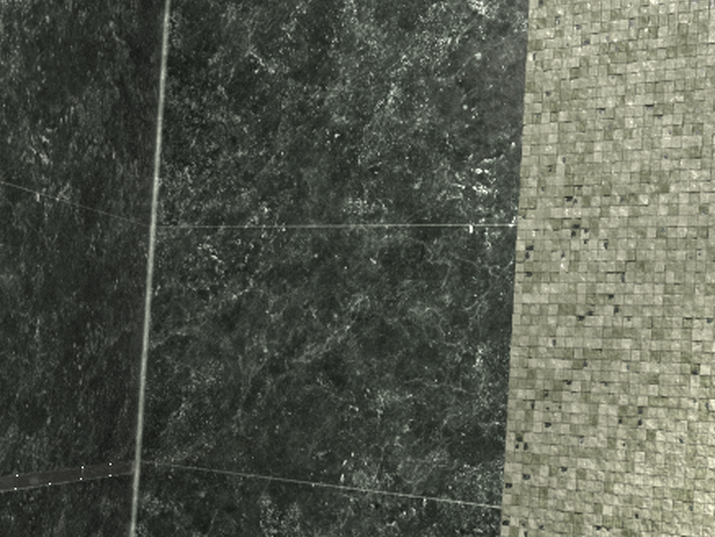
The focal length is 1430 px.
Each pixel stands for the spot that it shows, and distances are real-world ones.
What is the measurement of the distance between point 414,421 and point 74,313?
750 mm

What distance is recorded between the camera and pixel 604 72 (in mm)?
2676

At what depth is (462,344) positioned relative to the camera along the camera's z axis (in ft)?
9.28

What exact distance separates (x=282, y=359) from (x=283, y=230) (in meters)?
0.28

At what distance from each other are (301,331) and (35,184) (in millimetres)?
630

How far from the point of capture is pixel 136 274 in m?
3.36

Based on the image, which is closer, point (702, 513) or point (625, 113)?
point (702, 513)

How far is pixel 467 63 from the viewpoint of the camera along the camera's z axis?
2.89 metres

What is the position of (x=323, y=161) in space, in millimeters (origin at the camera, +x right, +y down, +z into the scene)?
(-69, -228, 3114)

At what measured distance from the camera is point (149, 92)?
3399 millimetres

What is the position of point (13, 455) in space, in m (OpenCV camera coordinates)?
(-0.66, 0.36, 2.81)

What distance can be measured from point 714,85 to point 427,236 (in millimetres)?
678

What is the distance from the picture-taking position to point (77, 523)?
10.2 feet

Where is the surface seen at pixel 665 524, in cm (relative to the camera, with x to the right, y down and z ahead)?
(55, 46, 250)

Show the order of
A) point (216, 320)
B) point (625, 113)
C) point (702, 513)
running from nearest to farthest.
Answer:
point (702, 513)
point (625, 113)
point (216, 320)

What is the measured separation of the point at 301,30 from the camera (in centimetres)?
319

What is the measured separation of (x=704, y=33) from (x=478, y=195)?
0.55 m

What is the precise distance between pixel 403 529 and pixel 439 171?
73cm

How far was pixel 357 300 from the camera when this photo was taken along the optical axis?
302 centimetres

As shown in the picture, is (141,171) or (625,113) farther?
(141,171)

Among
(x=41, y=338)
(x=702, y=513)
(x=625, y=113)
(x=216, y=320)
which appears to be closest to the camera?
(x=702, y=513)

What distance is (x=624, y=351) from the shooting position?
2583 mm

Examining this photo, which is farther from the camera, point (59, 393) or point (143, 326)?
point (143, 326)
